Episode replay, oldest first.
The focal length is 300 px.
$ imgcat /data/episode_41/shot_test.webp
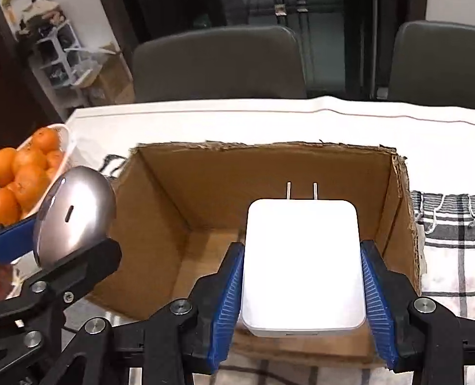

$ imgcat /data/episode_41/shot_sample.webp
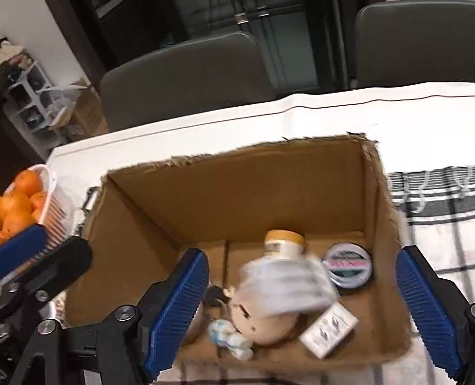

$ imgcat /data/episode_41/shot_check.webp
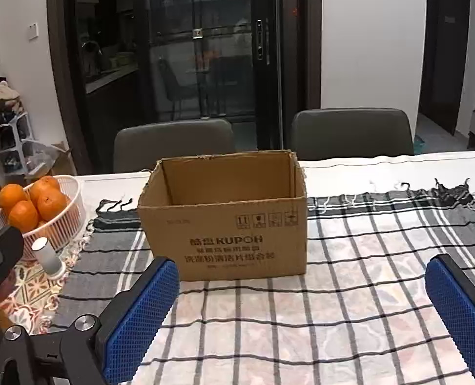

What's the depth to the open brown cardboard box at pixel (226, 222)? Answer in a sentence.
The depth of the open brown cardboard box at pixel (226, 222) is 40.3 centimeters.
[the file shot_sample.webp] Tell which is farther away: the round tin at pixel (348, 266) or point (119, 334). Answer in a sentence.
When the round tin at pixel (348, 266) and point (119, 334) are compared by camera distance, the farther is the round tin at pixel (348, 266).
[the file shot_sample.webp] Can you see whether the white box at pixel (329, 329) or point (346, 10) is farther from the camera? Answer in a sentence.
Between point (346, 10) and the white box at pixel (329, 329), the one that lies farther from the camera is point (346, 10).
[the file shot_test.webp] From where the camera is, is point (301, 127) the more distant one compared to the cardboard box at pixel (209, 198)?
yes
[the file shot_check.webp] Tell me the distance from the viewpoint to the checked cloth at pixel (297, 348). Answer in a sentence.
The z-distance from the camera to the checked cloth at pixel (297, 348) is 34.8 centimeters.
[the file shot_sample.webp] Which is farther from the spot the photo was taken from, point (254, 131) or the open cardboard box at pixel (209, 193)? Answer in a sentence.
Between point (254, 131) and the open cardboard box at pixel (209, 193), the object deeper in the scene is point (254, 131).
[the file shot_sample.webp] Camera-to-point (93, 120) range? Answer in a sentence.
From the look of it, point (93, 120) is 161.1 centimeters from the camera.
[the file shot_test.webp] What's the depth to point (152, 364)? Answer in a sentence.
The range from the camera to point (152, 364) is 6.2 centimeters.
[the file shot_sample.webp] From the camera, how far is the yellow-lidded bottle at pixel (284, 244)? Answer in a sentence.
The yellow-lidded bottle at pixel (284, 244) is at a depth of 28.2 centimeters.
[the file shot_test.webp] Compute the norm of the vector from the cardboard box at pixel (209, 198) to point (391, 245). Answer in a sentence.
A string stretched from the cardboard box at pixel (209, 198) to point (391, 245) would measure 18.0 centimeters.
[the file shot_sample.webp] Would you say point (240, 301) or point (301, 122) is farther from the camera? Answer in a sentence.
Comparing point (301, 122) and point (240, 301), the more distant object is point (301, 122).
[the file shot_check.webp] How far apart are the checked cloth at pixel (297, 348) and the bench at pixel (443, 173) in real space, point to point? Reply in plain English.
Straight-line distance, the checked cloth at pixel (297, 348) to the bench at pixel (443, 173): 60.8 centimeters.
